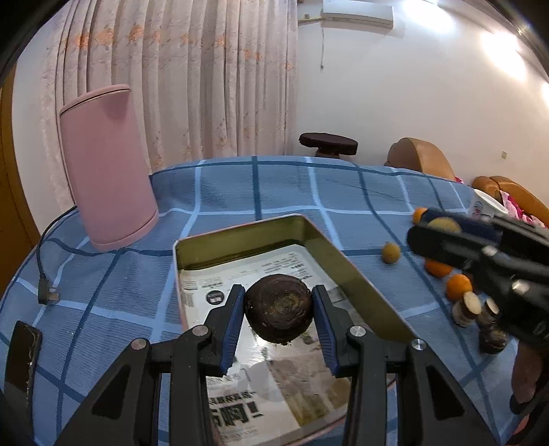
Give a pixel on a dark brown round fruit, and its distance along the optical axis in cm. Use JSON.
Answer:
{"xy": [279, 314], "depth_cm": 10.3}

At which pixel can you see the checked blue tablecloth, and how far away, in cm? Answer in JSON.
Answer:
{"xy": [285, 192], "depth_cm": 36.2}

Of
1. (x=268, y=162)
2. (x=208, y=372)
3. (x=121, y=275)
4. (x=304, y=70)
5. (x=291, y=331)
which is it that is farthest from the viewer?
(x=304, y=70)

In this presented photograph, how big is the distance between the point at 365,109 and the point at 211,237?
8.408 ft

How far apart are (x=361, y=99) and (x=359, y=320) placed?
2591 millimetres

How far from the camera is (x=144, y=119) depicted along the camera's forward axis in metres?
0.76

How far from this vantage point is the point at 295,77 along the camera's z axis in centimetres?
193.7

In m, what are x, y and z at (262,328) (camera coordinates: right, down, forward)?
(-0.007, 0.048, 0.103)

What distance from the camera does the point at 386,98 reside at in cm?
180.1

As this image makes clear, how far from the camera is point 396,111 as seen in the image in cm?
184.0

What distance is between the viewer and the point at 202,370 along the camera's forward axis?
0.06 metres

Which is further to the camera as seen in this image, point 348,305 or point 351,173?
point 351,173

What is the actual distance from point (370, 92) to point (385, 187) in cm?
229.8

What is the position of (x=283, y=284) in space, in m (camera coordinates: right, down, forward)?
(0.004, 0.026, 0.112)

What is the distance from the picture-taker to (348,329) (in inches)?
3.03

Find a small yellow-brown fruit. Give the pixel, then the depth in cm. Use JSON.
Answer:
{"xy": [390, 252], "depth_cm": 24.2}

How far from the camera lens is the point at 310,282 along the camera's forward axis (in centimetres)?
22.0

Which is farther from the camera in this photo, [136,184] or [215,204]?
[215,204]

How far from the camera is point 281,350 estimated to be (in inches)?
6.24

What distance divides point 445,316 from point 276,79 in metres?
2.26

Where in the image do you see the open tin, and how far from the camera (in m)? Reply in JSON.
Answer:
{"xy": [347, 271], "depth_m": 0.187}
